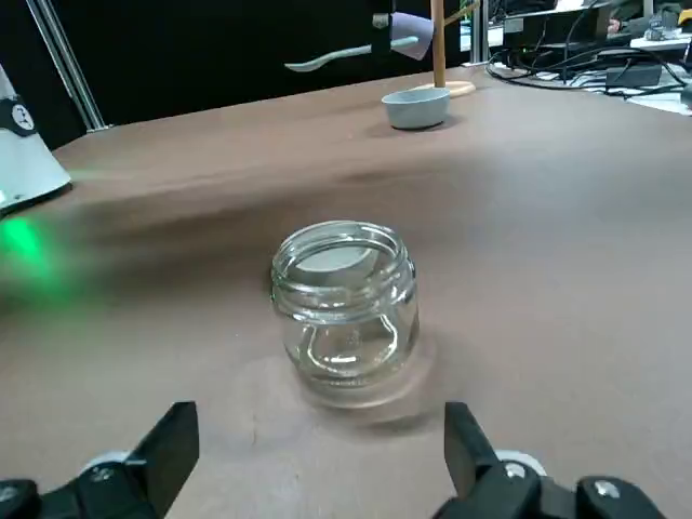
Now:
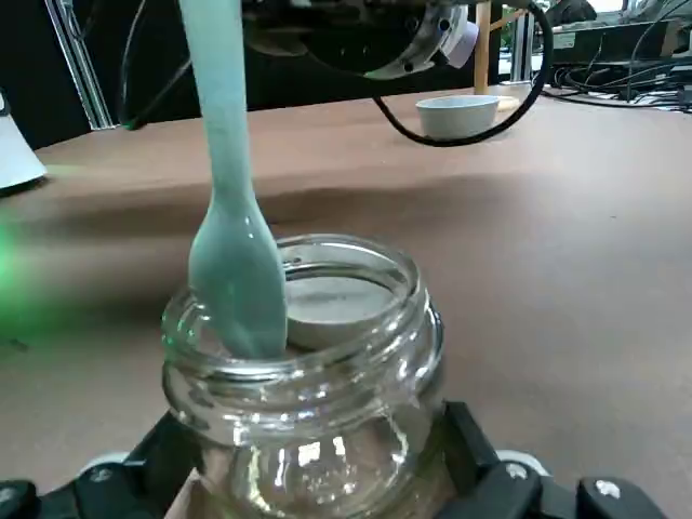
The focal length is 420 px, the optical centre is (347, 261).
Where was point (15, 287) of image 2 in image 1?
[96, 270]
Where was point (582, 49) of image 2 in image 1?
[529, 32]
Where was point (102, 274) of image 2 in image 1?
[159, 256]
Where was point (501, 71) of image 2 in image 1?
[463, 49]
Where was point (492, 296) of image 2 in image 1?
[436, 249]
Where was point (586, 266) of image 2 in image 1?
[500, 225]
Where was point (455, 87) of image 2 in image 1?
[421, 70]
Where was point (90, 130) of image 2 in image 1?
[85, 132]
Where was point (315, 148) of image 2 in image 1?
[300, 142]
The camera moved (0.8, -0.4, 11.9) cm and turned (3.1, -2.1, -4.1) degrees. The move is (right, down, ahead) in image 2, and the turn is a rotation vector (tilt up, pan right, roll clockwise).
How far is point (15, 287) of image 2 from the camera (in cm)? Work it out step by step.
Same point in image 1: (96, 270)
Lens distortion: small
Without the rotation = (96, 270) rotated by (-3.1, 2.1, 4.1) degrees = (115, 275)
Parallax in x = 115 - 15 = 100 px
Pixels from centre = 115 - 347 = -232 px
Depth = (focal length * move right - pixels from centre * move ahead) / parallax = (420 * 0.8 - (-232) * 11.9) / 100 = (336 - (-2760.8)) / 100 = 3096.8 / 100 = 31.0 cm
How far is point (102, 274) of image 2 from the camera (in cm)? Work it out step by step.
Same point in image 1: (159, 256)
Lens distortion: small
Without the rotation = (159, 256) rotated by (-3.1, 2.1, 4.1) degrees = (177, 266)
Parallax in x = 177 - 102 = 75 px
Pixels from centre = 177 - 347 = -170 px
Depth = (focal length * move right - pixels from centre * move ahead) / parallax = (420 * 0.8 - (-170) * 11.9) / 75 = (336 - (-2023)) / 75 = 2359 / 75 = 31.5 cm
